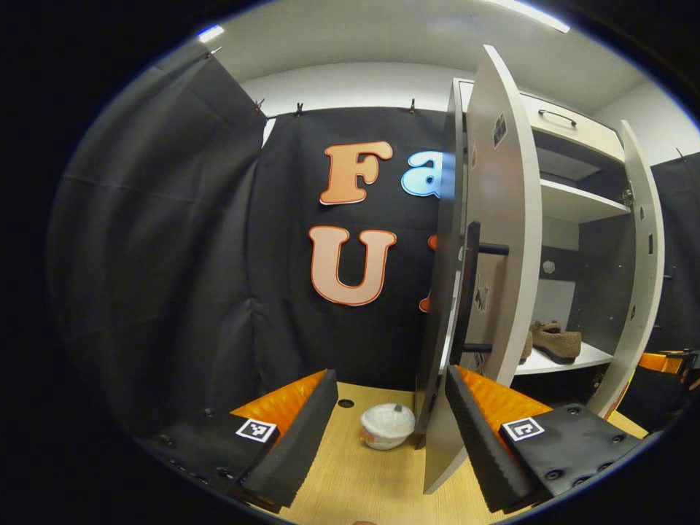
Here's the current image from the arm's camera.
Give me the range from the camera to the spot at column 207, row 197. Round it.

Its depth is about 29 inches.

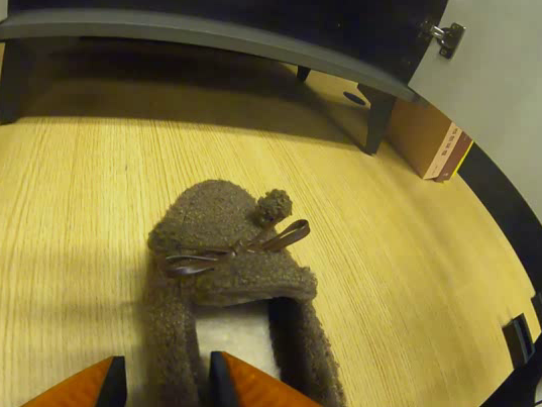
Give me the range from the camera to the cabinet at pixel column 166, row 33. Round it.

Its depth is about 9 inches.

